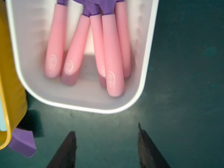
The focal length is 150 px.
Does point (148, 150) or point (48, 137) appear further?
point (48, 137)

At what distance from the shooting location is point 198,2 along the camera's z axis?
0.192 meters

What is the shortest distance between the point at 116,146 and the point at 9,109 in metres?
0.204

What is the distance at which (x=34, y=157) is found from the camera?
36.6cm

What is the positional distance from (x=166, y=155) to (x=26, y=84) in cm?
27.9

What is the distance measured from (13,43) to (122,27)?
0.448ft

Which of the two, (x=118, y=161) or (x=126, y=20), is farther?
(x=118, y=161)

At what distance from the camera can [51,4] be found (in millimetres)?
203

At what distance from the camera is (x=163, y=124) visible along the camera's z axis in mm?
285

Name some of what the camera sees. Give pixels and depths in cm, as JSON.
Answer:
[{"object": "white box", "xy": [147, 47], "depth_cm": 16.1}]

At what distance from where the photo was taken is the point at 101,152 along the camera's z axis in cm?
33.2

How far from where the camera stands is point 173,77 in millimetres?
243

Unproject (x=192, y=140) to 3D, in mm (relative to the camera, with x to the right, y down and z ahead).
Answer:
(142, 90, 294)

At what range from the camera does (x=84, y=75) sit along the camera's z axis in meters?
0.243

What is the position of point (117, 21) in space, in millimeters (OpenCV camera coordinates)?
(7, -78, 189)

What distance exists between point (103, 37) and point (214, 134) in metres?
0.247

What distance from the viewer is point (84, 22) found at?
195 mm

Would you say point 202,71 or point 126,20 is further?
point 202,71
